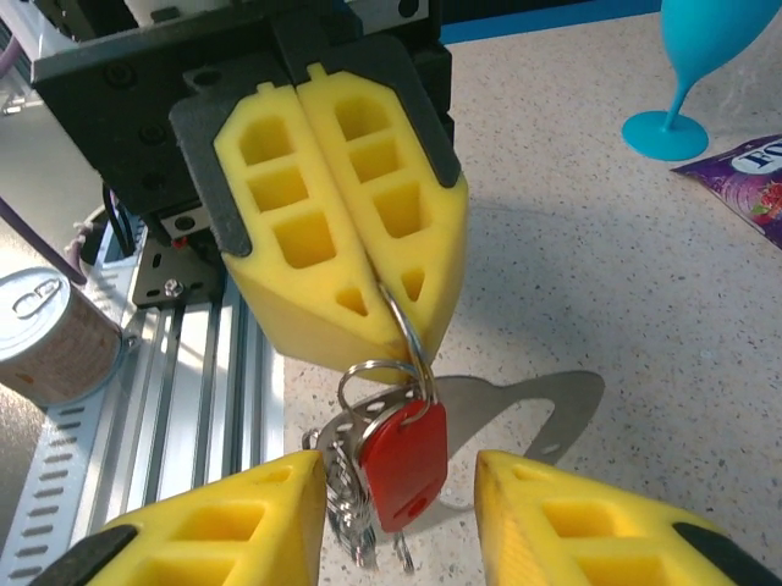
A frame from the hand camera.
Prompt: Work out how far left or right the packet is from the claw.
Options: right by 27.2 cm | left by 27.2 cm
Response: right by 27.2 cm

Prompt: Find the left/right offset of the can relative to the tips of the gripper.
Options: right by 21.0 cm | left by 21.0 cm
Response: left by 21.0 cm

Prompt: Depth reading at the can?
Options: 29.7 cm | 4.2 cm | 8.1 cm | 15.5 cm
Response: 29.7 cm

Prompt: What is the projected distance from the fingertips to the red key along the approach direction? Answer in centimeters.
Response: 0.6 cm.

